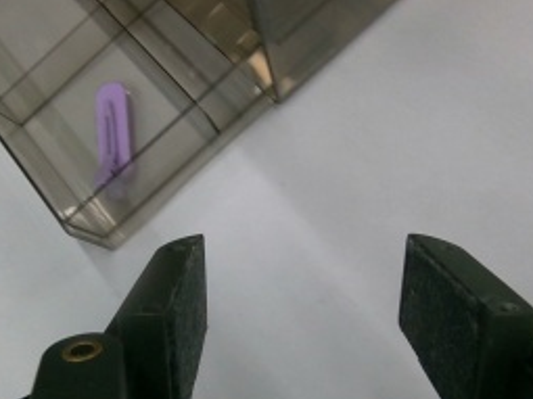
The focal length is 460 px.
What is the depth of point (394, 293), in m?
0.164
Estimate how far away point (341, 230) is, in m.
0.172
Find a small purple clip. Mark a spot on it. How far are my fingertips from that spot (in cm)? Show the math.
Where the fingertips would meet: at (304, 272), depth ≈ 11.2 cm
Small purple clip: at (111, 99), depth ≈ 19.5 cm
Ahead = object depth - fingertip depth = 19.5 - 11.2 = 8.3 cm
Right of the fingertips ≈ -7.6 cm
Down from the fingertips ≈ -7.0 cm
Total distance = √(ahead² + right² + down²) = √(8.3² + (-7.6)² + (-7.0)²) = 13.3 cm
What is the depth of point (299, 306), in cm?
16.8
